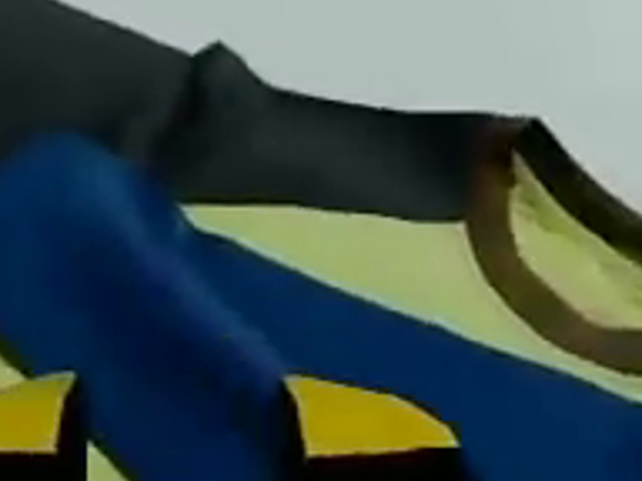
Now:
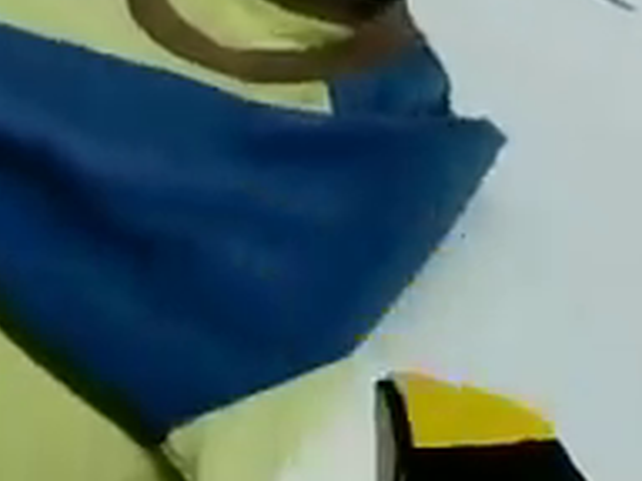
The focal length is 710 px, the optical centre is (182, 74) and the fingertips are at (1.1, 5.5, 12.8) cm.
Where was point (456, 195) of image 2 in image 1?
out of view
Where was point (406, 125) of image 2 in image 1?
out of view
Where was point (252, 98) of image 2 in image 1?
[628, 398]
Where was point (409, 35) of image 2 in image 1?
out of view
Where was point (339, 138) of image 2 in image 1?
out of view
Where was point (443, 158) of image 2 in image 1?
out of view
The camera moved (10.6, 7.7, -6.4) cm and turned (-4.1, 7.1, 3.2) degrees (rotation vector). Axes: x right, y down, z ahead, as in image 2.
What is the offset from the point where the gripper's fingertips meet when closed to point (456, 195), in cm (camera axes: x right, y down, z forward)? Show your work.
Same point in image 1: out of view, so can't triangulate
Depth by eye ≈ 22.0 cm
Right of the camera ≈ 9.1 cm
Down from the camera ≈ 4.0 cm
Offset = (right, down, depth) - fingertips = (9.1, 4.0, 22.0) - (1.1, 5.5, 12.8) = (8.0, -1.5, 9.2) cm
Is that point where the fingertips would close? no
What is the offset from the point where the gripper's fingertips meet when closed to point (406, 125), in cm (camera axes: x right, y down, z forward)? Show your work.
Same point in image 1: out of view, so can't triangulate
Depth by eye ≈ 24.5 cm
Right of the camera ≈ 8.0 cm
Down from the camera ≈ 1.8 cm
Offset = (right, down, depth) - fingertips = (8.0, 1.8, 24.5) - (1.1, 5.5, 12.8) = (6.9, -3.7, 11.7) cm
Is that point where the fingertips would close? no
